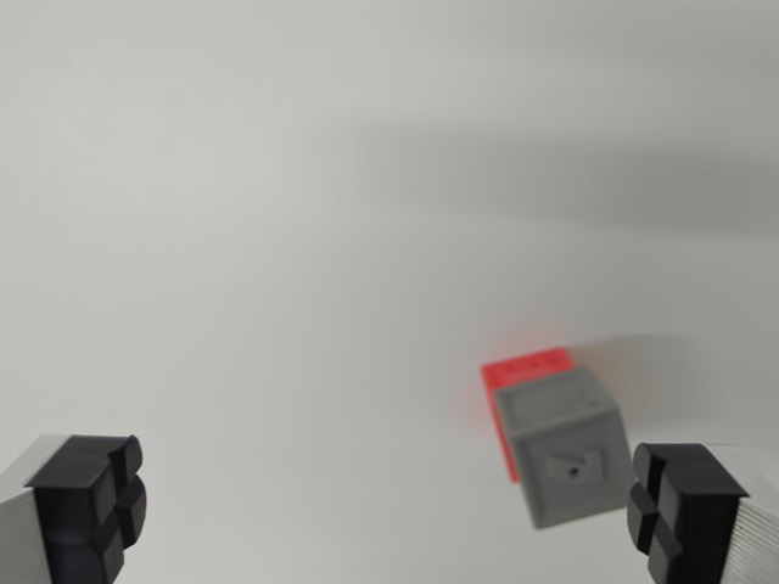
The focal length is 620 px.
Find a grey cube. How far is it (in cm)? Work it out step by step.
Location: (561, 420)
Edge pixels: (549, 376), (586, 515)
Size in pixels = √((586 - 549)² + (515 - 376)²) = 144 px
Actual size ≈ 7.2 cm
Distance = focal length × actual size / size in pixels = 620 × 7.2 / 144 = 31.0 cm
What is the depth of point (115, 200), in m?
0.373
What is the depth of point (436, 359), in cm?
39.5
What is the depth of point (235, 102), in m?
0.358
